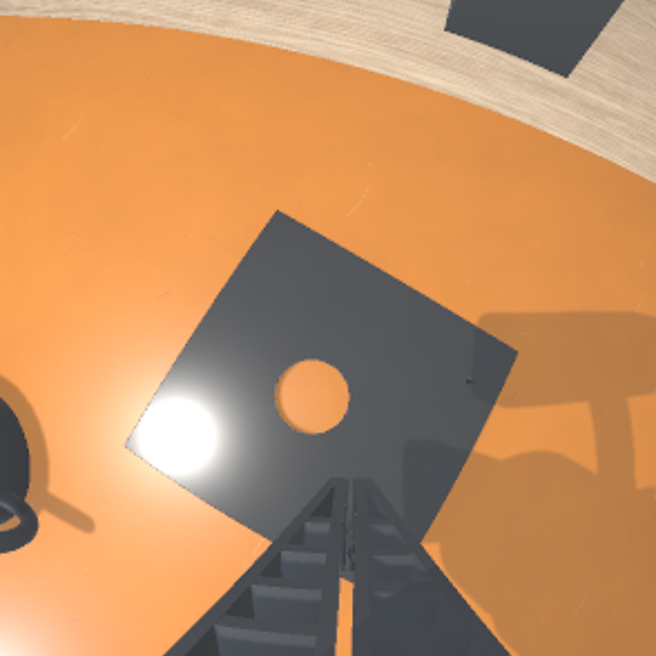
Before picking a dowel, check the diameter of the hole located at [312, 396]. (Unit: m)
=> 0.040
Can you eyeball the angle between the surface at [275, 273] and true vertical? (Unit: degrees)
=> 90
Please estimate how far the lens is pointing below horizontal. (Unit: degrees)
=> 79
